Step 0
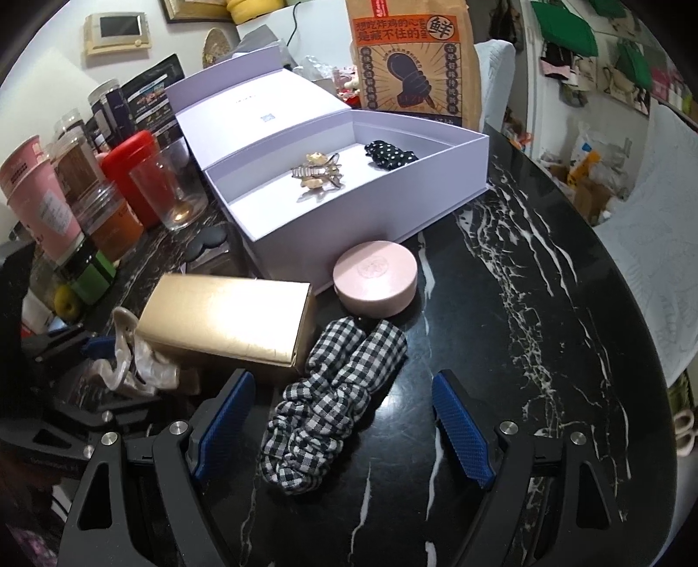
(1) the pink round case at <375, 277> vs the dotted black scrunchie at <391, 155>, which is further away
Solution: The dotted black scrunchie.
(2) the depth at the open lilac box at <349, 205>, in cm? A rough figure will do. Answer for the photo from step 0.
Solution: 15 centimeters from the camera.
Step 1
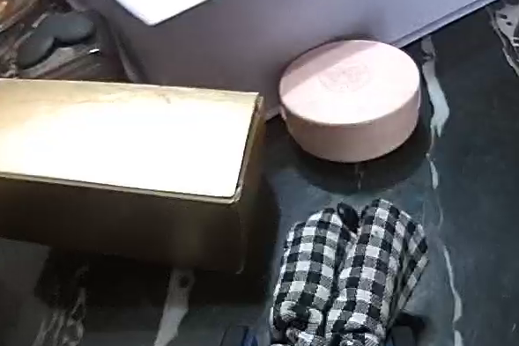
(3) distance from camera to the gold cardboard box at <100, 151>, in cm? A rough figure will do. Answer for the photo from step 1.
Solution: The camera is 15 centimeters from the gold cardboard box at <100, 151>.
